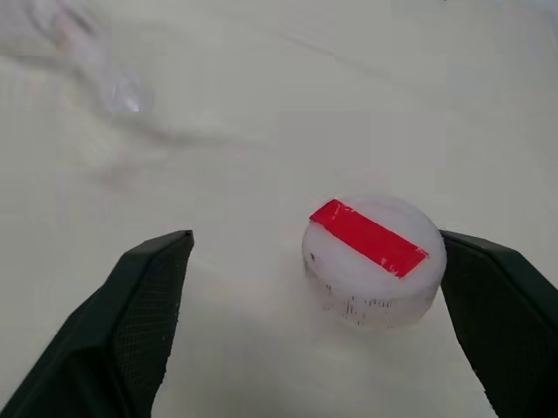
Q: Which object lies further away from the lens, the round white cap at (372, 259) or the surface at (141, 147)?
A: surface at (141, 147)
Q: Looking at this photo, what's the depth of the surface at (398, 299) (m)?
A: 0.078
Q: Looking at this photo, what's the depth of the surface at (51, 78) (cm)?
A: 17.4
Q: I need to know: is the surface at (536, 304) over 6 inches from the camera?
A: No.
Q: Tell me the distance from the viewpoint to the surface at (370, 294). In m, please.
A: 0.079
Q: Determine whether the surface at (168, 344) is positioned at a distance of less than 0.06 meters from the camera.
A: No.
